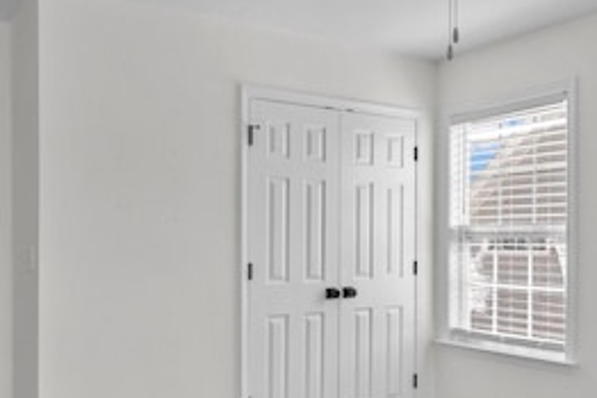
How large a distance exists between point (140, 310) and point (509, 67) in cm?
254

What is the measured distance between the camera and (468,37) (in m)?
4.40

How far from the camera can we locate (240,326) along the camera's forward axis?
4.04 m

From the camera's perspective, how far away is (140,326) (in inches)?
147

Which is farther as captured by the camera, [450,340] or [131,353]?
[450,340]

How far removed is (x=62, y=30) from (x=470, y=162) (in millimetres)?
2528

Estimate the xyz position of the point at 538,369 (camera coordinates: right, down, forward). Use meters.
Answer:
(1.36, 0.97, 4.08)

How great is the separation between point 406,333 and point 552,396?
3.41ft

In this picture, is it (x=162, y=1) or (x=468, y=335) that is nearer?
(x=162, y=1)

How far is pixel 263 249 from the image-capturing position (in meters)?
4.16

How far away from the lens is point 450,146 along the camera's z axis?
4790 mm

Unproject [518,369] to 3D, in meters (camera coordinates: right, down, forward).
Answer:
(1.28, 1.00, 4.22)

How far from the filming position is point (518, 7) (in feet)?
12.7

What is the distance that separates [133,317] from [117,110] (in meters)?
1.04

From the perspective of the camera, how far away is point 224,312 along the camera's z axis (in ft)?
13.1

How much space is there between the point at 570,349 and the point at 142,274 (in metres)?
2.31

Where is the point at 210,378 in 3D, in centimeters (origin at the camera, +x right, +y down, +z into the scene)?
(-47, 98, 392)

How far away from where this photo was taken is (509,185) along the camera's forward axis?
14.6 ft

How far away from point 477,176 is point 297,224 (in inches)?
47.9

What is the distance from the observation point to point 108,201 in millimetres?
3686
